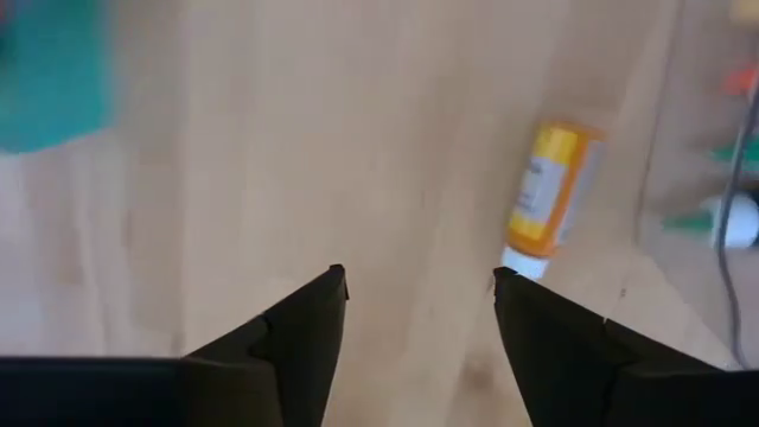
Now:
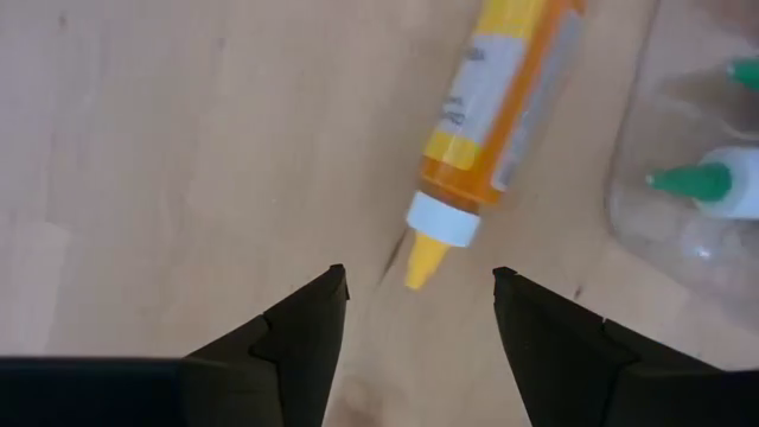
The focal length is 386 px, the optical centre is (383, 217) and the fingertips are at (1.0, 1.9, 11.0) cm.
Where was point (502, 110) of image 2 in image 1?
[552, 203]
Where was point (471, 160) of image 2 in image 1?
[539, 233]
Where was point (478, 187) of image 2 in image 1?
[545, 248]
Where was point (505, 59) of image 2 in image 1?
[555, 175]
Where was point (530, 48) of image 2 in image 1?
[570, 167]
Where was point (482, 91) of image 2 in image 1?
[542, 192]
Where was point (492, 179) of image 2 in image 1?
[554, 241]
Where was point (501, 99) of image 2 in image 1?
[550, 197]
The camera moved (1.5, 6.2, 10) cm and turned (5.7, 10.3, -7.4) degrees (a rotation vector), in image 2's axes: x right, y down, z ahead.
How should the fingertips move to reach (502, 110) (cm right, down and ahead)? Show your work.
Same point in image 1: (552, 203)
Lens distortion: small
Without the rotation = (552, 203) rotated by (-5.7, -10.3, 7.4) degrees = (473, 258)
Disparity in y = 258 - 110 = 148 px
Pixels from centre = 258 - 217 = 41 px
Depth = (focal length * move down - pixels from centre * move ahead) / disparity = (386 * 6.2 - 41 * 10) / 148 = (2393.2 - 410) / 148 = 1983.2 / 148 = 13.4 cm
Right of the camera = (x - centre x) * depth / focal length = (502 - 383) * 13.4 / 386 = 4.1 cm
Down from the camera = (y - centre y) * depth / focal length = (110 - 217) * 13.4 / 386 = -3.7 cm
From the fingertips = (right, down, depth) - fingertips = (4.1, -3.7, 13.4) - (1.0, 1.9, 11.0) = (3.1, -5.6, 2.4) cm
Between the fingers? no
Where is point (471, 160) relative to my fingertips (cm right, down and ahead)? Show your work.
Same point in image 1: (539, 233)
Lens distortion: small
Without the rotation = (539, 233) rotated by (-5.7, -10.3, 7.4) degrees = (459, 285)
Disparity in y = 285 - 160 = 125 px
Pixels from centre = 285 - 217 = 68 px
Depth = (focal length * move down - pixels from centre * move ahead) / disparity = (386 * 6.2 - 68 * 10) / 125 = (2393.2 - 680) / 125 = 1713.2 / 125 = 13.7 cm
Right of the camera = (x - centre x) * depth / focal length = (471 - 383) * 13.7 / 386 = 3.1 cm
Down from the camera = (y - centre y) * depth / focal length = (160 - 217) * 13.7 / 386 = -2.0 cm
From the fingertips = (right, down, depth) - fingertips = (3.1, -2.0, 13.7) - (1.0, 1.9, 11.0) = (2.1, -3.9, 2.7) cm
Between the fingers? no
